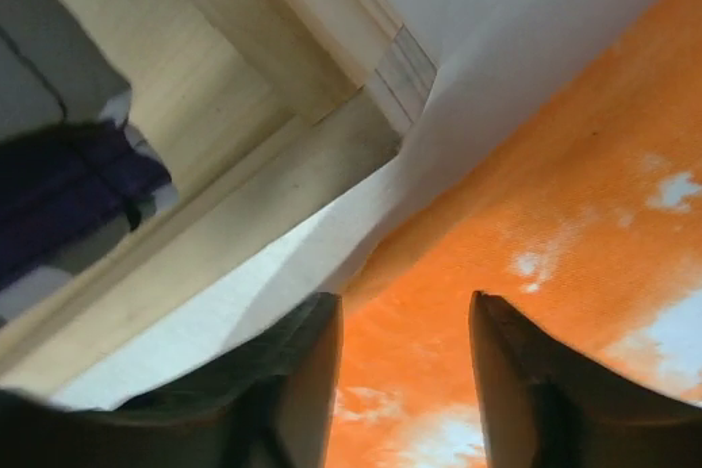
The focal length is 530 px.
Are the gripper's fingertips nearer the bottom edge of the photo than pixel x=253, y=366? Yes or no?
No

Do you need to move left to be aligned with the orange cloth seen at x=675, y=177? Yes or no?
No

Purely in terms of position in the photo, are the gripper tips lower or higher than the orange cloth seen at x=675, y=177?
Lower

